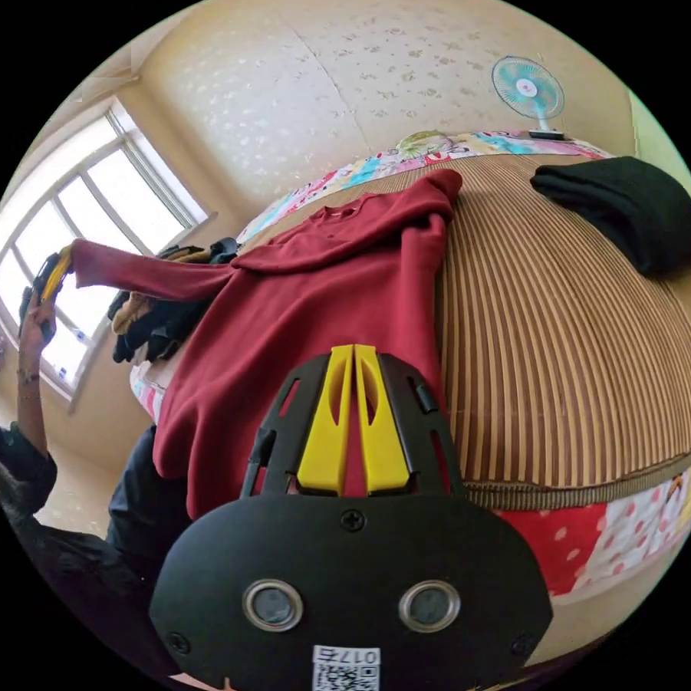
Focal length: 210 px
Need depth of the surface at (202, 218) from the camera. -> 61 inches
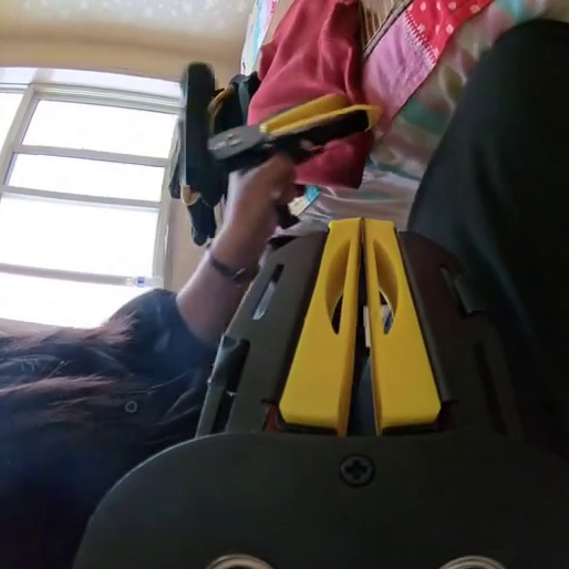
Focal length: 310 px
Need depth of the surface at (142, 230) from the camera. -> 82 inches
